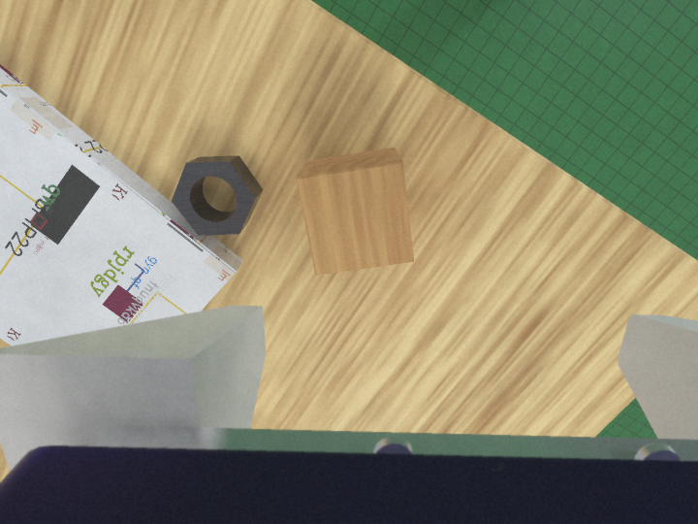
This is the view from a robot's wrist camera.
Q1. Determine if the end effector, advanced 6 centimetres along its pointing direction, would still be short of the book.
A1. Yes

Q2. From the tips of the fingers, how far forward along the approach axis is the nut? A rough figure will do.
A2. 14 centimetres

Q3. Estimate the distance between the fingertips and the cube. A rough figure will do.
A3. 11 centimetres

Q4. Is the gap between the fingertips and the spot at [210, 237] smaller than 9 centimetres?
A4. No

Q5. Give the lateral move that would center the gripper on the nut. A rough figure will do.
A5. 10 centimetres left

